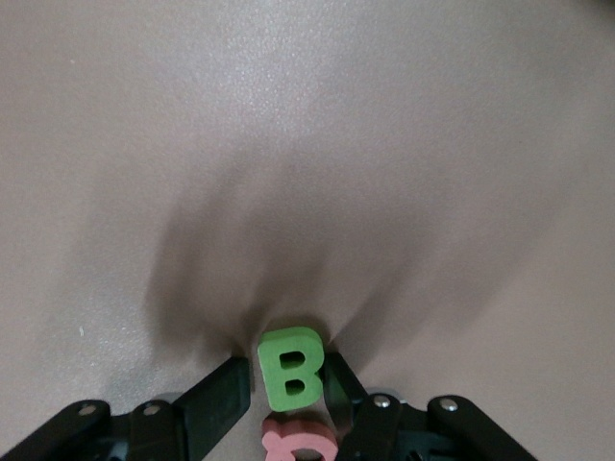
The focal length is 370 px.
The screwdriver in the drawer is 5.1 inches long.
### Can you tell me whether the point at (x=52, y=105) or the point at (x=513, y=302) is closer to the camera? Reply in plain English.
The point at (x=52, y=105) is nearer.

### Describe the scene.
Two black gripper fingers reach in from the bottom corners, with a green letter B between their tips. A pink, rounded letter is partly visible just below it at the photo's bottom edge. The rest of the view is a plain greyish-beige surface with blurred shadows.

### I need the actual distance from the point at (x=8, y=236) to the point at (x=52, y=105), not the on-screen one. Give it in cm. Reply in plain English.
It comes to 4.9 centimetres.

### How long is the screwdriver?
5.1 inches

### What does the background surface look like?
It is a plain, smooth, greyish-beige surface with soft shadows on it.

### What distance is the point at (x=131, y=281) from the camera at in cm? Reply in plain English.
Around 13.8 centimetres.

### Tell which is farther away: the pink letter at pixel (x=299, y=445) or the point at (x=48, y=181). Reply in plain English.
The pink letter at pixel (x=299, y=445), it's more distant.

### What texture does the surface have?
It has a fine, slightly grainy texture with a soft sheen near the top.

